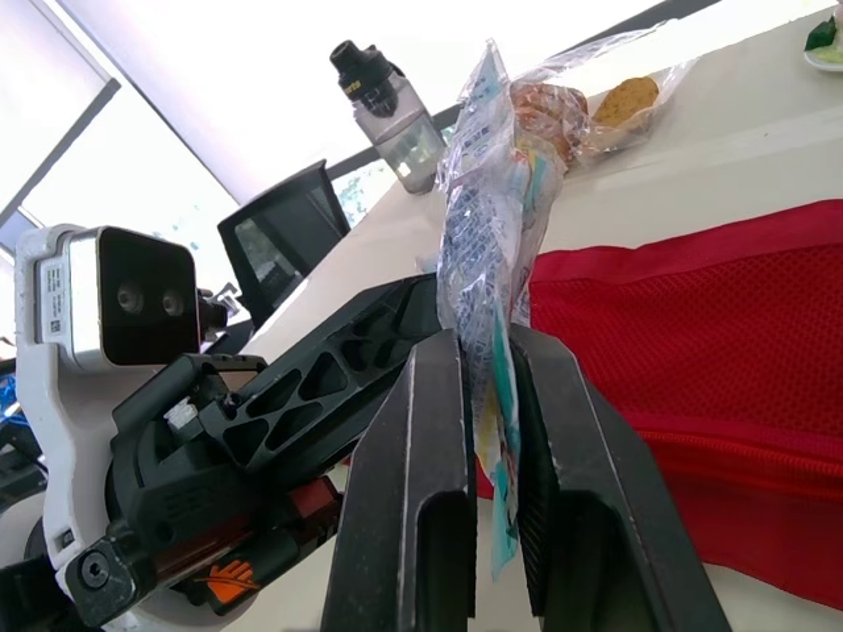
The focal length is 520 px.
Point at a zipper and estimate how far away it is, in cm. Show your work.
Pixel: (730, 461)
Edges: (737, 483), (743, 443)
Size in the image = √((743 - 737)² + (483 - 443)²) = 40 px
Actual size ≈ 1.5 cm
Depth = focal length × actual size / size in the image = 520 × 1.5 / 40 = 19.5 cm
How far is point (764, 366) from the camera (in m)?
0.215
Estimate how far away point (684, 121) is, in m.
0.433
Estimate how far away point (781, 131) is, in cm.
34.7
